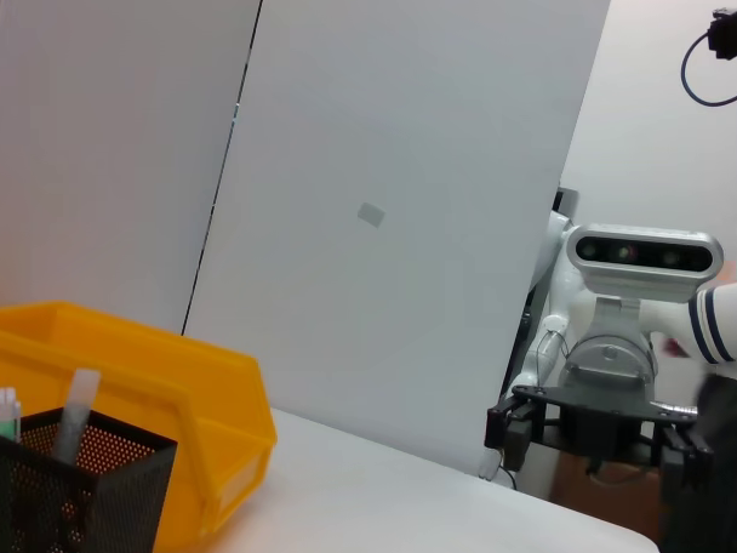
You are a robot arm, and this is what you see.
Q1. closer one? the spot at x=15, y=27 / the spot at x=628, y=199
A1. the spot at x=15, y=27

Q2. Depth of the spot at x=372, y=147 from the viewer (inches)? Round it. Spell it out.
A2. thirty-five inches

Q3. the camera and the spot at x=45, y=104 more than 40 inches apart?
A3. no

Q4. how far away is the spot at x=547, y=284 from the camera in this shot
Answer in inches. Round it. Spell it out.
A4. ninety-seven inches

